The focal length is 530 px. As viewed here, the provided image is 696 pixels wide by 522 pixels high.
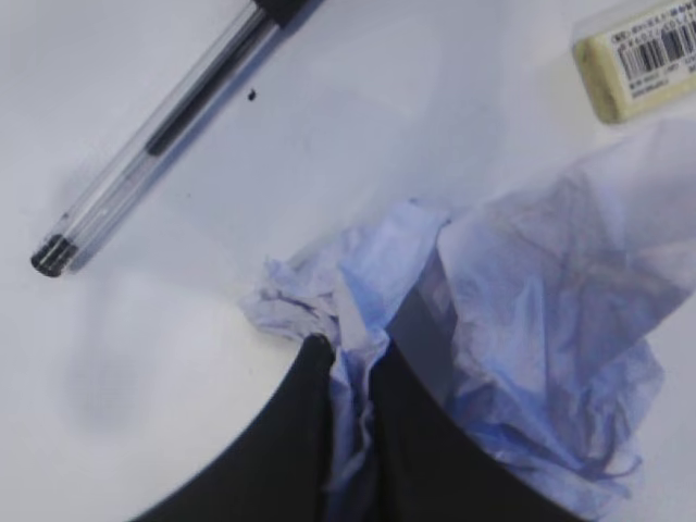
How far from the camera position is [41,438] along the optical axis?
0.149 metres

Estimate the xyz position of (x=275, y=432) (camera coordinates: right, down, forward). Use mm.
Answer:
(-11, 28, 80)

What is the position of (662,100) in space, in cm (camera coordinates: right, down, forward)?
(7.5, -3.4, 12.9)

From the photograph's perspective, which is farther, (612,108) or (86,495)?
(86,495)

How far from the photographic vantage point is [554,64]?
0.137 m

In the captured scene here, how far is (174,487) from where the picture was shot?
15.2 cm

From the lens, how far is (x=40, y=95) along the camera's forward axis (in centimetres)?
13.5

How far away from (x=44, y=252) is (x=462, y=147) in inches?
4.31

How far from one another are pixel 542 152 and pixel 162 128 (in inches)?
3.85

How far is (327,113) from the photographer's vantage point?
0.452ft

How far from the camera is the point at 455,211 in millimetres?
142

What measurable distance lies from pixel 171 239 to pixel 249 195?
24mm

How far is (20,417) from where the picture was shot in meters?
0.147

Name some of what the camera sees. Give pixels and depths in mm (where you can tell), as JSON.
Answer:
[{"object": "crumpled waste paper", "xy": [544, 327]}, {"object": "clear pen", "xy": [164, 121]}, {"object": "eraser", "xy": [642, 65], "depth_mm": 127}]

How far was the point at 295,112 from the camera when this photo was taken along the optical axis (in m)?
0.138

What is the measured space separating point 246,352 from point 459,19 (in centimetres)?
10.4
